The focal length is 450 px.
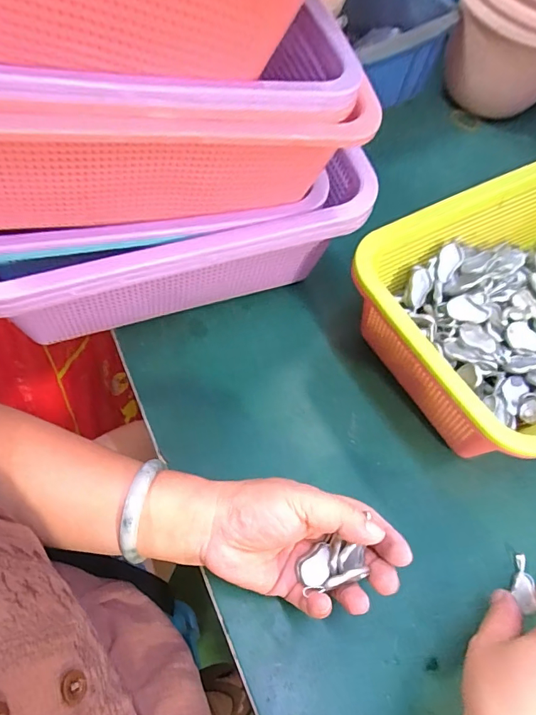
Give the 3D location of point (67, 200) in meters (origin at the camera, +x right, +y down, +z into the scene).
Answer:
(-0.120, -0.081, 0.292)

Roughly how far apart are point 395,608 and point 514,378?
190 mm

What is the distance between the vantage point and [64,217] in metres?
0.304

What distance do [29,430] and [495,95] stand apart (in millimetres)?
586

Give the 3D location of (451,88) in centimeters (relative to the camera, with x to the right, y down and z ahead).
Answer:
(18.7, -25.5, 61.8)

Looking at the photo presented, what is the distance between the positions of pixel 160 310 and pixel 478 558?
0.312 meters

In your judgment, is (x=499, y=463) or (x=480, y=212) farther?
(x=480, y=212)

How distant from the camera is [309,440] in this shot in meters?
0.352

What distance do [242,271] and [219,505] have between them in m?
0.189

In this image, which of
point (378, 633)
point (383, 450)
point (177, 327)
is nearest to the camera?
point (378, 633)

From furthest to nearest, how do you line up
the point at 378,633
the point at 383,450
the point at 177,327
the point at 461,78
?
the point at 461,78
the point at 177,327
the point at 383,450
the point at 378,633

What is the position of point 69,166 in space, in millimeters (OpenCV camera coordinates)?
(-107, -89, 269)

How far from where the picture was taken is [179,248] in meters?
0.325

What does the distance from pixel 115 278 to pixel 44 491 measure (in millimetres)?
144

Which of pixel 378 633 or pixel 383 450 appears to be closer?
pixel 378 633

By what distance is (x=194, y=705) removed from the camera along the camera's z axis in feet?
0.737

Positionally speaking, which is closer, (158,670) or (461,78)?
(158,670)

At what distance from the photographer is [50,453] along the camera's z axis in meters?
0.258

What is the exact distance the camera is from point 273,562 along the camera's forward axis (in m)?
0.255

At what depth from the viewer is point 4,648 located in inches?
4.99

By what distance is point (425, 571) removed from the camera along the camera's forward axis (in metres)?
0.303

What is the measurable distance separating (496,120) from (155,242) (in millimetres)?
469

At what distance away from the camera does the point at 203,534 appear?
24.5 cm
